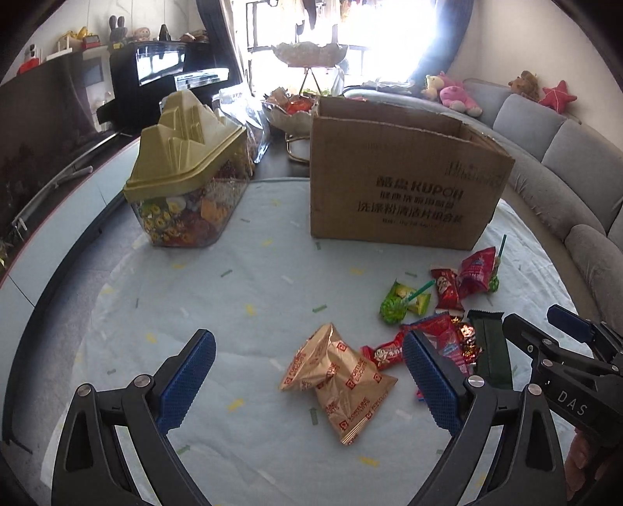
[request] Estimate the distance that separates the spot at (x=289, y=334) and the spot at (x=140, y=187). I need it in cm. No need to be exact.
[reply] 23 centimetres
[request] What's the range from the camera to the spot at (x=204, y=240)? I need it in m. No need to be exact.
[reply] 0.28 metres
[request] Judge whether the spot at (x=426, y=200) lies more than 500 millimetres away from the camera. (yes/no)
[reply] no
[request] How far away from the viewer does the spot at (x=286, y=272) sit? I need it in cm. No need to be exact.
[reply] 26 centimetres
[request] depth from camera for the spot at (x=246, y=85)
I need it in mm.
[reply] 484 millimetres
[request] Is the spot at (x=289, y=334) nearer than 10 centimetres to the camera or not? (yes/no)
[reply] no
